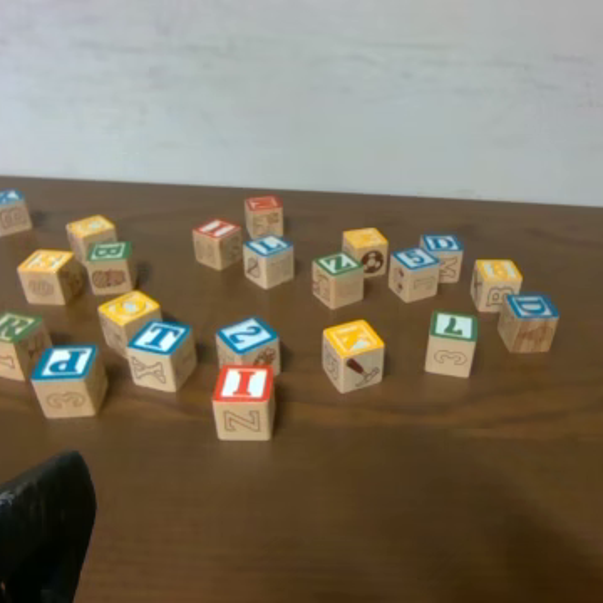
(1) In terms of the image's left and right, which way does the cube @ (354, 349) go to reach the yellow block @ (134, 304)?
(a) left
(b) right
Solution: a
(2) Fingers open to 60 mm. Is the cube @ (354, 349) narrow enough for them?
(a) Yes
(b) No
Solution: a
